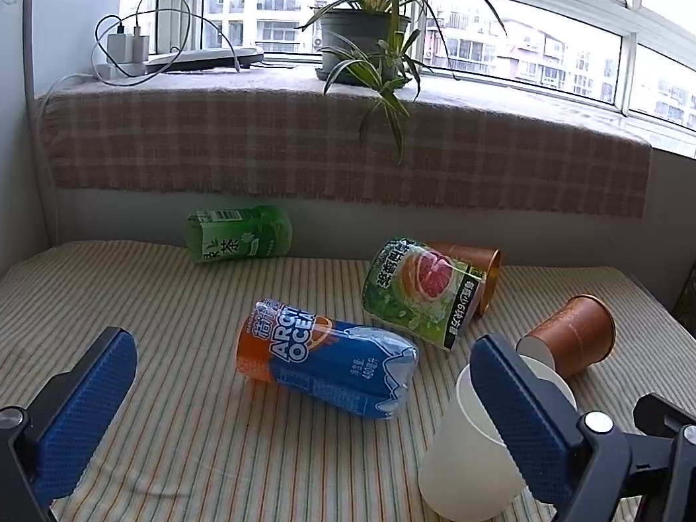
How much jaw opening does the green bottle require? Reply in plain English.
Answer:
The width across the green bottle works out to 5.6 centimetres.
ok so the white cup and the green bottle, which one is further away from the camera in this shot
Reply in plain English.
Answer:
As for the white cup and the green bottle, the farther away is the green bottle.
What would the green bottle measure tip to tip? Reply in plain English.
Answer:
At its longest, the green bottle measures roughly 12.2 centimetres.
